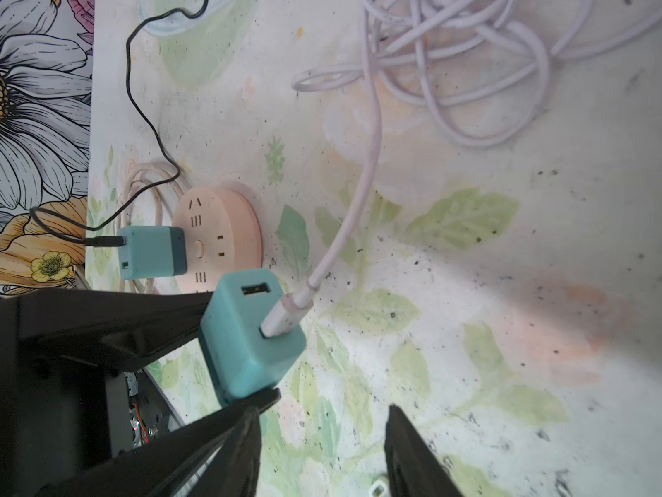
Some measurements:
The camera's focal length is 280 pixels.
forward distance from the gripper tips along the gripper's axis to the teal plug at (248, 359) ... 0.4 in
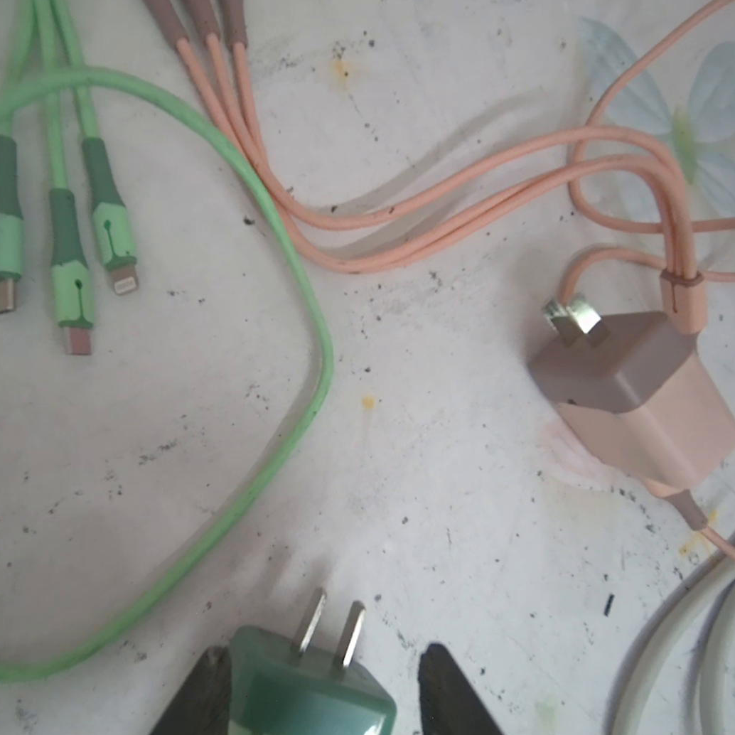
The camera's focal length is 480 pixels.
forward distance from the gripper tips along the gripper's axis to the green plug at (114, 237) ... 2.6 in
